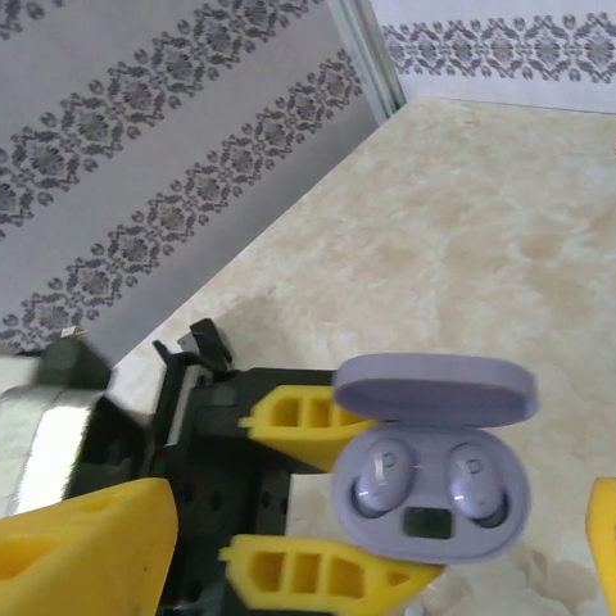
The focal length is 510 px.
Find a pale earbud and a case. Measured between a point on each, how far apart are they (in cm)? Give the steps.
Pale earbud: pixel (383, 487), depth: about 14.6 cm
Case: pixel (434, 401), depth: about 14.4 cm
Difference in the image plane: about 2.9 cm
Depth difference = 14.6 - 14.4 = 0.2 cm
Distance = sqrt(difference in the image plane^2 + depth difference^2) = sqrt(2.9^2 + 0.2^2) = 2.9 cm
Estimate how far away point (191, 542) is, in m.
0.159
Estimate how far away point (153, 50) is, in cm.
55.9
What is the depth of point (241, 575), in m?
0.146
